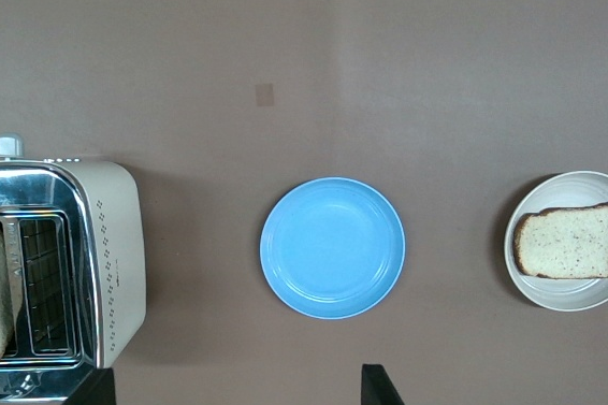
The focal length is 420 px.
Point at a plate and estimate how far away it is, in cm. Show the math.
Position in the image: (332, 245)
Edge pixels: (260, 248), (404, 248)
Size in pixels = 404 − 260 = 144 px
Actual size ≈ 19.8 cm
Distance from the camera = focal length × actual size ÷ size in pixels = 420 × 19.8 ÷ 144 = 57.8 cm
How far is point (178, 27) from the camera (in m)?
0.545
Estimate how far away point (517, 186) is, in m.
0.579
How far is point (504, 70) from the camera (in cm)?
55.6
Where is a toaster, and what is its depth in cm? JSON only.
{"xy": [64, 213], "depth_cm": 39.9}
